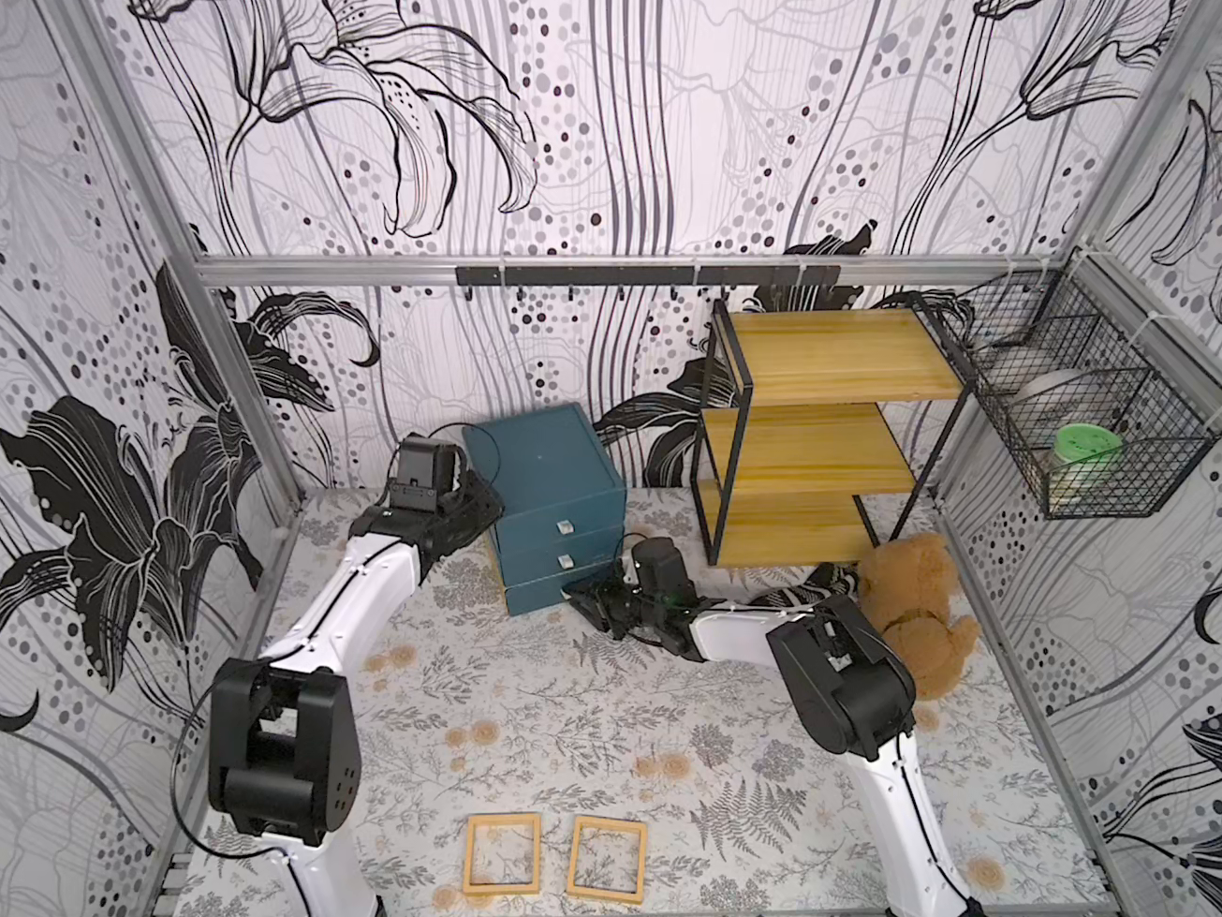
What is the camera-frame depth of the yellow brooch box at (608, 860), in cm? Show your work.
Opposite edges: (570, 860), (647, 860)
Real size ~ 9.3 cm
Size in pixels = 647 - 570 = 77 px
Focal length ~ 680 px
Distance = focal length * real size / size in pixels = 680 * 9.3 / 77 = 82.1 cm
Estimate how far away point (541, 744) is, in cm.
93.2
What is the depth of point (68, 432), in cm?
73.0
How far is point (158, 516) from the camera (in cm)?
89.1
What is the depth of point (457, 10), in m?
0.735
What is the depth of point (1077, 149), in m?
0.844
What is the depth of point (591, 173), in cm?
86.6
